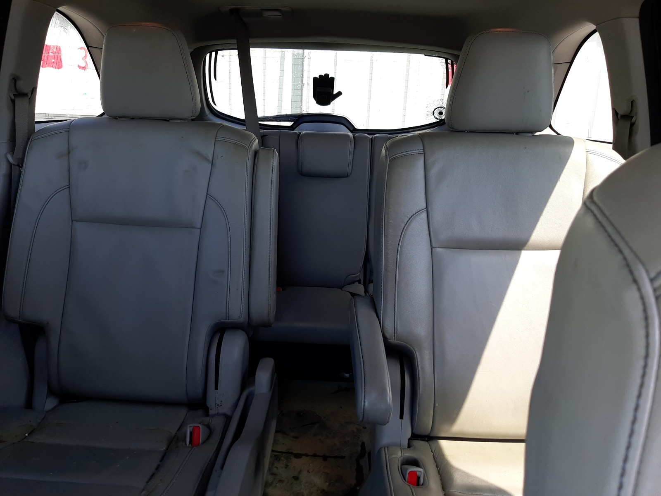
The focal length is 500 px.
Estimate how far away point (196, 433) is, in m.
0.924
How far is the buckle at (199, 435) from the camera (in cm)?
94.5
